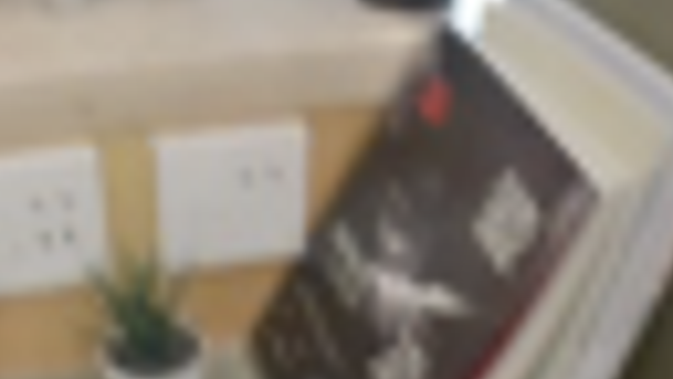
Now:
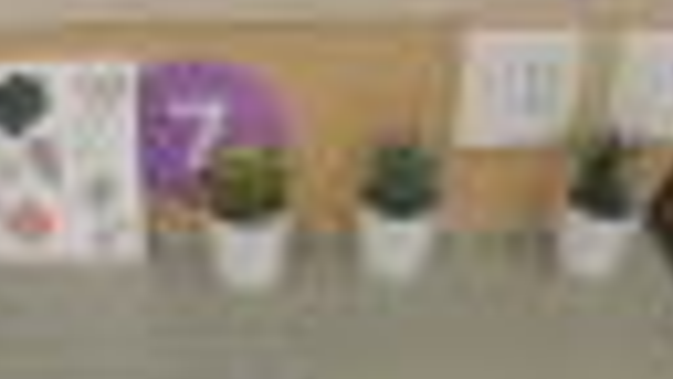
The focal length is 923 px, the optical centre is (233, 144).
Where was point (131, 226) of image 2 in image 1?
out of view
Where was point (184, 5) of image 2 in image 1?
out of view
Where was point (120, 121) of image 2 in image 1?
out of view
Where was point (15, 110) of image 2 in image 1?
out of view
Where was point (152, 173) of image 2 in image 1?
out of view
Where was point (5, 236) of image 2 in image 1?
out of view
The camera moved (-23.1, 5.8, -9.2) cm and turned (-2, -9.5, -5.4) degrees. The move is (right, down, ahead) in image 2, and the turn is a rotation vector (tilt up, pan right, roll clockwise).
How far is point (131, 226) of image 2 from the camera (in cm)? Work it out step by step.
In image 1: out of view, so can't triangulate
Estimated depth ≈ 65.2 cm
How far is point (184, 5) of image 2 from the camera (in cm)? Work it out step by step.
In image 1: out of view, so can't triangulate
Estimated depth ≈ 58.8 cm
